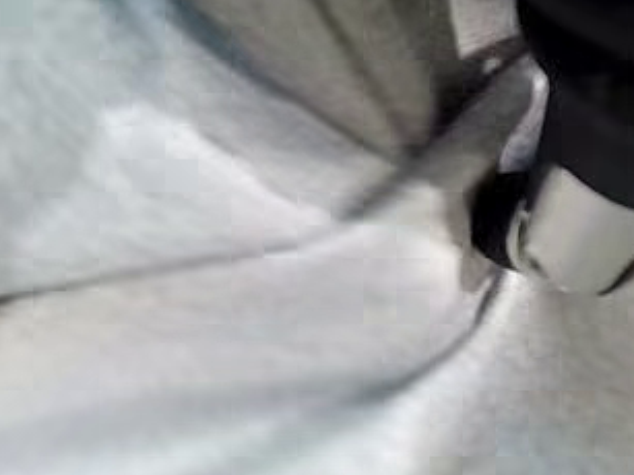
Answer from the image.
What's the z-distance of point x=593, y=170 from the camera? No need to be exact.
around 8 cm
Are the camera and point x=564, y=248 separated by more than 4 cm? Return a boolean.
true
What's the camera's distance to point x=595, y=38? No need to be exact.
around 6 cm
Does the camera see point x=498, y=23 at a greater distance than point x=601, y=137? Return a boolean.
true
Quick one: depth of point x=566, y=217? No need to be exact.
around 9 cm
